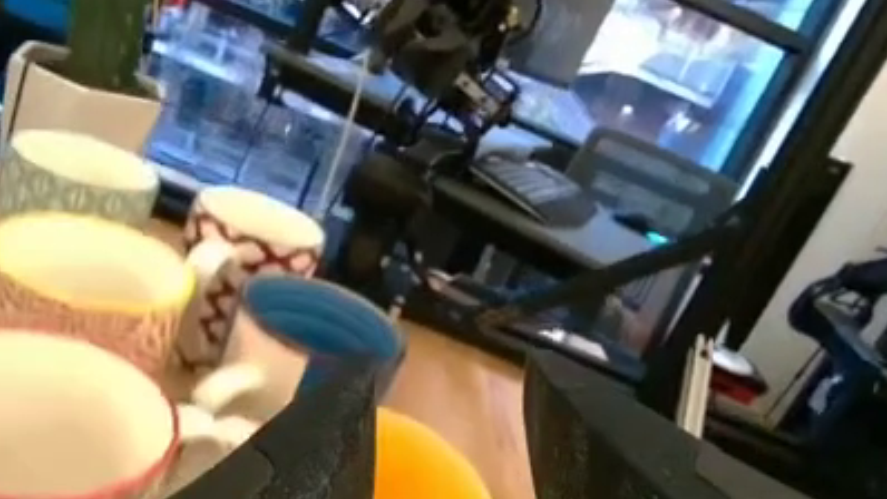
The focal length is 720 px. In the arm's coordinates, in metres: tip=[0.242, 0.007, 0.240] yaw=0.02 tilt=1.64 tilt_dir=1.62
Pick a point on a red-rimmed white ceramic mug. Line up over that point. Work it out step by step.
Red-rimmed white ceramic mug: at (25, 433)
Where the gripper would land: below the image
Offset right in the image ≈ -0.091 m
Offset up in the image ≈ 0.120 m
Image right, in the arm's axes = (cos(yaw), sin(yaw)) = (cos(0.02), sin(0.02)) = (1.000, 0.020)
Image up, in the arm's axes = (-sin(yaw), cos(yaw)) = (-0.020, 1.000)
Move = offset right × image right + offset up × image up = -0.091 × (1.000, 0.020) + 0.120 × (-0.020, 1.000) = (-0.093, 0.118) m
Target = tip + move = (0.242, 0.007) + (-0.093, 0.118) = (0.149, 0.125) m
Distance to move = √((-0.093)² + 0.118²) = 0.150 m
Lined up before moving (within 0.02 m)? 0.150 ≥ 0.02, so no
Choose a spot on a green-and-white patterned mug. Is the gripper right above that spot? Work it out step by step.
Green-and-white patterned mug: at (70, 174)
Where the gripper would land: below the image
Offset right in the image ≈ -0.161 m
Offset up in the image ≈ 0.295 m
Image right, in the arm's axes = (cos(yaw), sin(yaw)) = (cos(0.02), sin(0.02)) = (1.000, 0.020)
Image up, in the arm's axes = (-sin(yaw), cos(yaw)) = (-0.020, 1.000)
Move = offset right × image right + offset up × image up = -0.161 × (1.000, 0.020) + 0.295 × (-0.020, 1.000) = (-0.167, 0.292) m
Target = tip + move = (0.242, 0.007) + (-0.167, 0.292) = (0.075, 0.299) m
Distance to move = √((-0.167)² + 0.292²) = 0.336 m
Lined up (within 0.02 m)? 0.336 ≥ 0.02, so no
